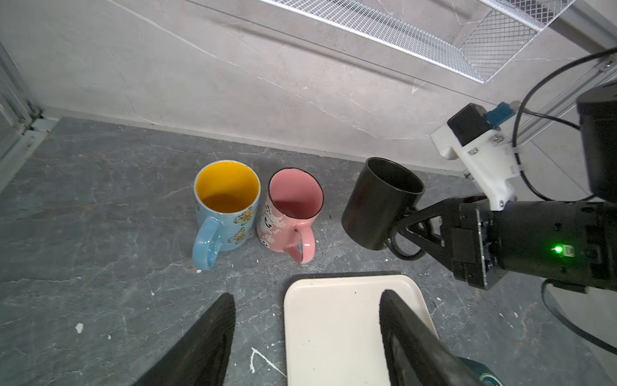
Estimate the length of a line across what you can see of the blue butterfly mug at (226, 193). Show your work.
Actual size ≈ 13.0 cm
Endpoints: (225, 250), (227, 159)
Size in pixels = √((227 - 225)² + (250 - 159)²) = 91 px
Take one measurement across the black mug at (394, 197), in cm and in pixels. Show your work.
Actual size ≈ 11.8 cm
Endpoints: (378, 249), (404, 167)
Size in pixels = √((404 - 378)² + (249 - 167)²) = 86 px
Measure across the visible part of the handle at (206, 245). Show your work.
Actual size ≈ 6.5 cm
Endpoints: (199, 269), (215, 218)
Size in pixels = √((215 - 199)² + (269 - 218)²) = 53 px
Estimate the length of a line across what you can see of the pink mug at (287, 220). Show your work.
Actual size ≈ 13.1 cm
Endpoints: (282, 251), (297, 168)
Size in pixels = √((297 - 282)² + (251 - 168)²) = 84 px
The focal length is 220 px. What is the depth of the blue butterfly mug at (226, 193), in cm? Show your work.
Distance from the camera = focal length · actual size / size in pixels = 220 · 13.0 / 91 = 31.4 cm
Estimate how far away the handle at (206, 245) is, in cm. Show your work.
Distance from the camera = focal length · actual size / size in pixels = 220 · 6.5 / 53 = 27.0 cm
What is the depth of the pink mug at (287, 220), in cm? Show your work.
Distance from the camera = focal length · actual size / size in pixels = 220 · 13.1 / 84 = 34.3 cm
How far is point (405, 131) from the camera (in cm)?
60.2
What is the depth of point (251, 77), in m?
0.429
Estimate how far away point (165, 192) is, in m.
0.376
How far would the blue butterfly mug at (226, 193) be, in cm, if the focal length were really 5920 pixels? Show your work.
Distance from the camera = focal length · actual size / size in pixels = 5920 · 13.0 / 91 = 845.7 cm
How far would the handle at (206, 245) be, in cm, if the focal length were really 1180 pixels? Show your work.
Distance from the camera = focal length · actual size / size in pixels = 1180 · 6.5 / 53 = 144.7 cm
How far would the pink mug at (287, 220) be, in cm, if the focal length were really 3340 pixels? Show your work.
Distance from the camera = focal length · actual size / size in pixels = 3340 · 13.1 / 84 = 520.9 cm
